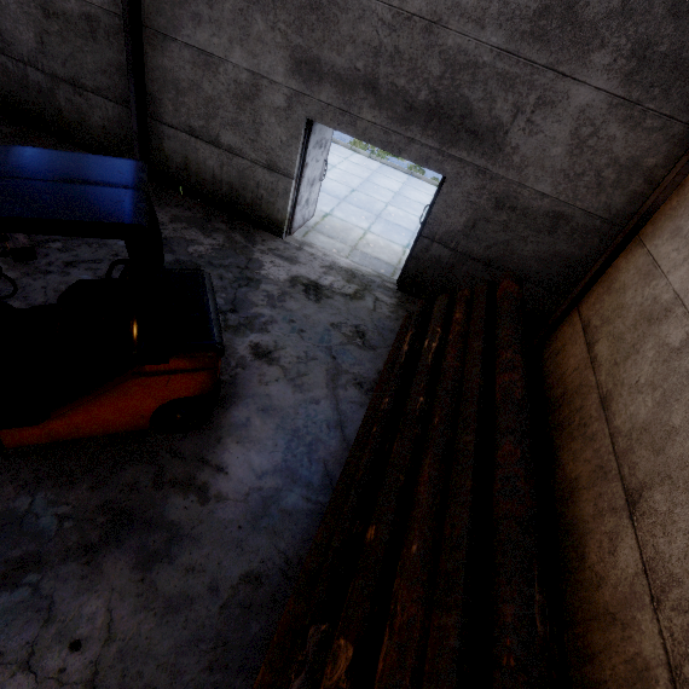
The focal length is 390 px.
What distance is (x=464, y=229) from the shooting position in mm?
6148

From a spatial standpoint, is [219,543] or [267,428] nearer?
[219,543]

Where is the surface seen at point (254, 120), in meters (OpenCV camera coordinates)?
(-1.46, -3.67, 6.25)

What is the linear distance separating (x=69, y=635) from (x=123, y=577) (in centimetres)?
43

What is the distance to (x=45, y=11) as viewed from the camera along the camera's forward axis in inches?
250

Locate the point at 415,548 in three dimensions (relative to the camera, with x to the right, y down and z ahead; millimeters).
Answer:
(518, 1466, 2829)

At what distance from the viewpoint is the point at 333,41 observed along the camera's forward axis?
5233mm

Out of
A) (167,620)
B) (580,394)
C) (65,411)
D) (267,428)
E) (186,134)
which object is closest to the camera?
(167,620)

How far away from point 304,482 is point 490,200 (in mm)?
4804

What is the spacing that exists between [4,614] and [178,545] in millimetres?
1138

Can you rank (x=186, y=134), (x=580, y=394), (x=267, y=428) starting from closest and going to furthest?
(x=267, y=428) → (x=580, y=394) → (x=186, y=134)

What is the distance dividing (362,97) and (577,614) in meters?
6.69

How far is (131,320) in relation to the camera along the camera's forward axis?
355 centimetres

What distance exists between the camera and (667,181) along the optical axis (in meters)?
4.77

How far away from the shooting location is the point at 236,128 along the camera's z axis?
6439 mm

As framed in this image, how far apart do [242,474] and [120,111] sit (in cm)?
693

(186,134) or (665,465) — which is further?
(186,134)

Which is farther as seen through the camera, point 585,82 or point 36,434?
point 585,82

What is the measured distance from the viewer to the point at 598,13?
165 inches

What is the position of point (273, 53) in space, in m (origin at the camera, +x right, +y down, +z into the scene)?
(-1.03, -4.28, 5.58)

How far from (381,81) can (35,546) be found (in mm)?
6437

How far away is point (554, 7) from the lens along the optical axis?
4.28m

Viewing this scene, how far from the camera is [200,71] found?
609 centimetres
